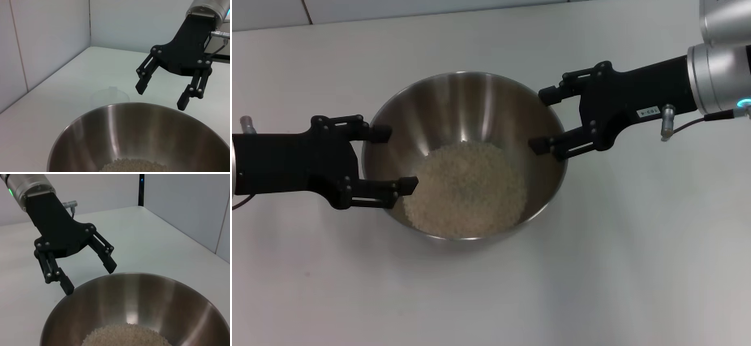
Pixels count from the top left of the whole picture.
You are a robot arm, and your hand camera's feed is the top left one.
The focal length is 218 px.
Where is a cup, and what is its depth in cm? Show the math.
Location: (109, 97)
Endpoints: (90, 100), (125, 92)
Span in the image = sqrt((125 - 90)^2 + (100 - 92)^2) = 36 px
Actual span: about 9.2 cm
Depth = focal length * actual span / span in the image = 218 * 9.2 / 36 = 55.7 cm
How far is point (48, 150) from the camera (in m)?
0.387
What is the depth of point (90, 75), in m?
0.641
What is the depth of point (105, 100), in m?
0.523
